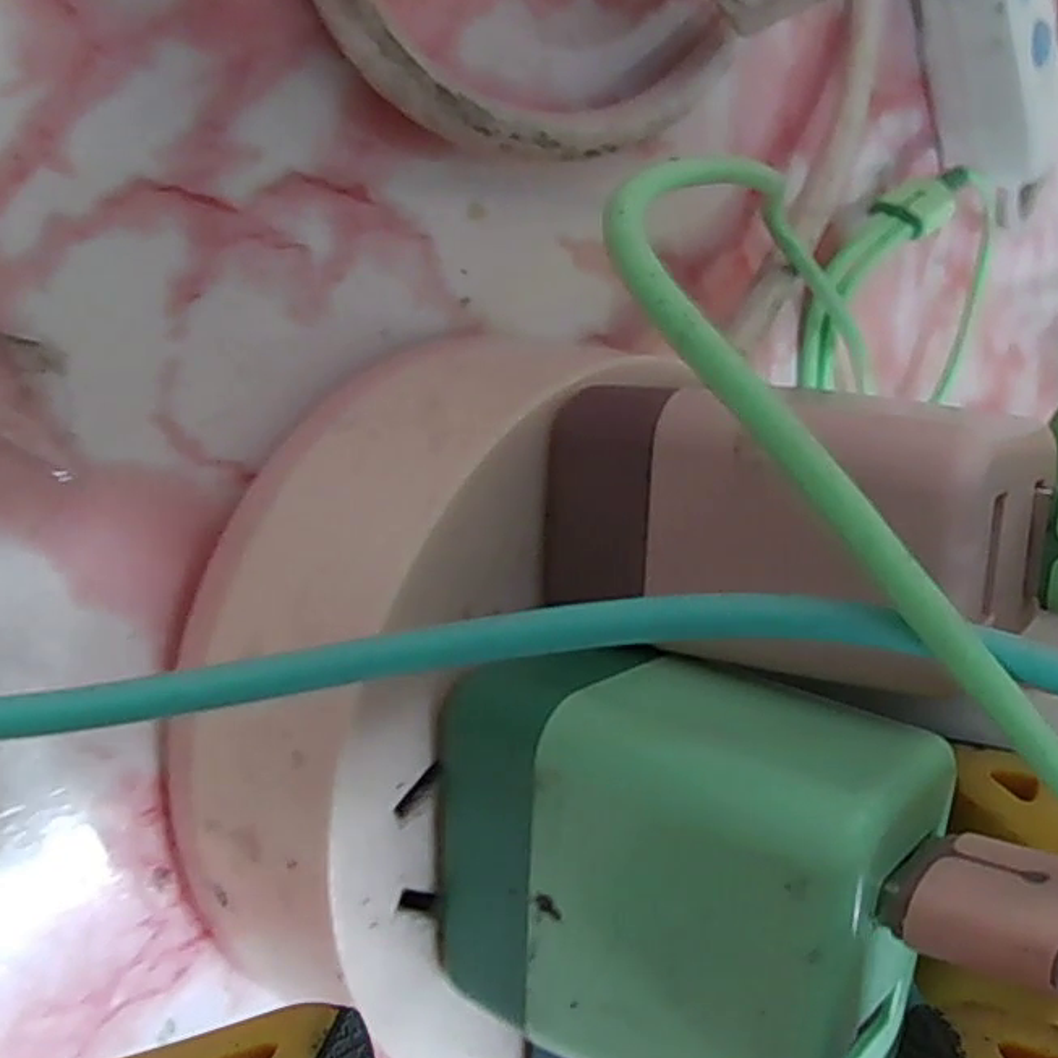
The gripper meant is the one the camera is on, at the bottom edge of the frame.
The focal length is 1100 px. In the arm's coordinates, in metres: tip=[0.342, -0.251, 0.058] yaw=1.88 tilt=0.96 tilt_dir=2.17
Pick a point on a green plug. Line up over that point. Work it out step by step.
Green plug: pixel (678, 916)
Where the gripper would land: (369, 923)
Gap right in the image ~ 0.008 m
Gap up in the image ~ 0.011 m
Image right, in the arm's axes = (cos(yaw), sin(yaw)) = (cos(1.88), sin(1.88)) = (-0.304, 0.953)
Image up, in the arm's axes = (-sin(yaw), cos(yaw)) = (-0.953, -0.304)
Move = gap right * image right + gap up * image up = 0.008 * (-0.304, 0.953) + 0.011 * (-0.953, -0.304) = (-0.013, 0.004) m
New position = tip + move = (0.342, -0.251) + (-0.013, 0.004) = (0.329, -0.247) m
Distance to move = sqrt((-0.013)**2 + 0.004**2) = 0.014 m
Lined up before moving (within 0.02 m)? 0.014 < 0.02, so yes
